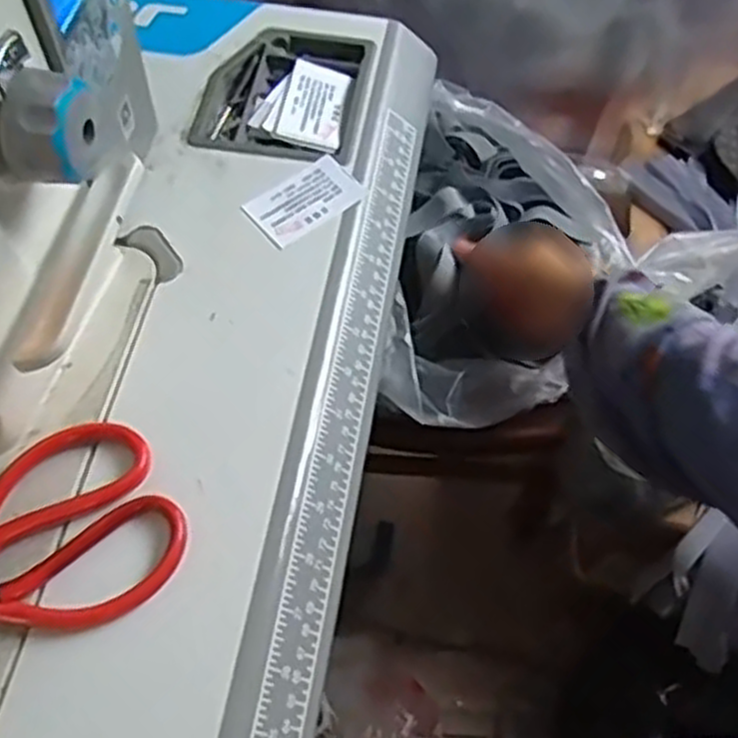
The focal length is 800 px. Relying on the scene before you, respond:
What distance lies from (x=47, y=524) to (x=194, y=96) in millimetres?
284

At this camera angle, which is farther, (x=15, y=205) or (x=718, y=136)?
(x=718, y=136)

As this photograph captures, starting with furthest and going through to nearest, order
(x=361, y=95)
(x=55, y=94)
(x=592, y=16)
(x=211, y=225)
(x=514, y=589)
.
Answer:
(x=514, y=589)
(x=592, y=16)
(x=361, y=95)
(x=211, y=225)
(x=55, y=94)

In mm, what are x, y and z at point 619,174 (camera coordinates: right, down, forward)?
(295, -229, 932)

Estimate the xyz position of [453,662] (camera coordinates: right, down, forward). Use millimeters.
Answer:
(116, 403, 1093)

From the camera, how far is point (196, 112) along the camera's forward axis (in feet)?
1.64

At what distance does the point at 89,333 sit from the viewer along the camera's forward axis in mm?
420

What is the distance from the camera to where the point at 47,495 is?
1.216 ft

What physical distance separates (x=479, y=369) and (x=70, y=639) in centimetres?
36.5

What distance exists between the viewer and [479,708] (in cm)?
108.4

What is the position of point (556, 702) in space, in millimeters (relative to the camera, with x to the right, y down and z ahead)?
(254, 450, 1075)

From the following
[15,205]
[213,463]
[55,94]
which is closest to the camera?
[55,94]

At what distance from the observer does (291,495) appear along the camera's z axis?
1.243ft

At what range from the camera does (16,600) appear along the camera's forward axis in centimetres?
34.4

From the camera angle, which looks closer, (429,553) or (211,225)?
(211,225)

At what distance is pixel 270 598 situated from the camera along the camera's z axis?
0.36 metres

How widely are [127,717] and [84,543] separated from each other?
0.08 m

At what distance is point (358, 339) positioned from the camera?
43.5 centimetres

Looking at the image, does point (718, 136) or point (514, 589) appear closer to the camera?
point (718, 136)

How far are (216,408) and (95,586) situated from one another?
10.0 cm

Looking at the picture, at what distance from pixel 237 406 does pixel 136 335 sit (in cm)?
6.9

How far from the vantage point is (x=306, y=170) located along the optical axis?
47.6 centimetres

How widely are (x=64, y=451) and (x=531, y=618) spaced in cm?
83.8
